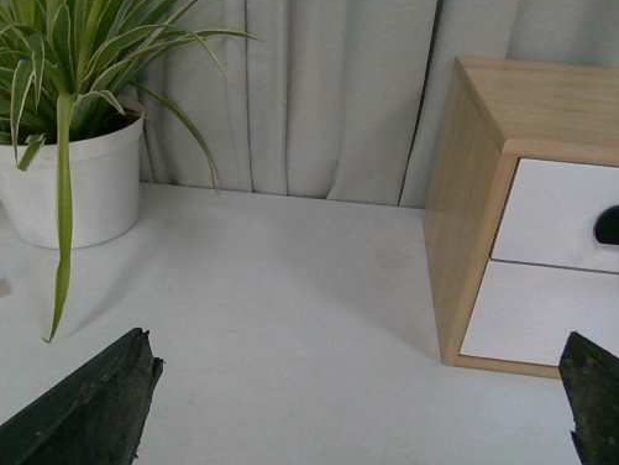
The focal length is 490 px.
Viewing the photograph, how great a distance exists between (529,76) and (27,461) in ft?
1.72

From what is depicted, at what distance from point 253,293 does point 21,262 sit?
0.25m

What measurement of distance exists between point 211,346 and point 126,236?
0.709 ft

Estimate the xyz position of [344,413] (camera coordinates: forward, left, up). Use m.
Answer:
(0.381, -0.027, -0.142)

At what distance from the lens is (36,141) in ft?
1.45

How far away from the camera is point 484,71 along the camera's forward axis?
496 mm

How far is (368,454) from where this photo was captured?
1.151 ft

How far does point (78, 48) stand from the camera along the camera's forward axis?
45.3 centimetres

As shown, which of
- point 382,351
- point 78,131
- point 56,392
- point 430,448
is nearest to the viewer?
point 56,392

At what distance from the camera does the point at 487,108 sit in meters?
0.38

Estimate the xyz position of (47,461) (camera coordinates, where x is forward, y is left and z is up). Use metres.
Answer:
(0.064, 0.035, -0.031)

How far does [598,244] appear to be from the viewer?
1.133ft

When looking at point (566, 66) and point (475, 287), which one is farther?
point (566, 66)

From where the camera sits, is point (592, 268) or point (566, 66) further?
point (566, 66)

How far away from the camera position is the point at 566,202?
33.4cm

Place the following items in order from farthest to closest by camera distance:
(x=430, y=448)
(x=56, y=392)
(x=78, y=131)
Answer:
(x=78, y=131)
(x=430, y=448)
(x=56, y=392)

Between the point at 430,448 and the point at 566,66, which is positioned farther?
the point at 566,66

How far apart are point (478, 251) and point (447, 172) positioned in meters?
0.17

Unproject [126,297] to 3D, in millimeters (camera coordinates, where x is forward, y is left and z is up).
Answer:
(486, 182, -65)

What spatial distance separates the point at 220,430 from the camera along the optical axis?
0.36 meters

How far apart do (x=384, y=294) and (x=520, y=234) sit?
19.1 centimetres

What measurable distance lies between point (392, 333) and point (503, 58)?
0.33 meters

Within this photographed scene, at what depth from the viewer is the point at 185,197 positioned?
2.209ft
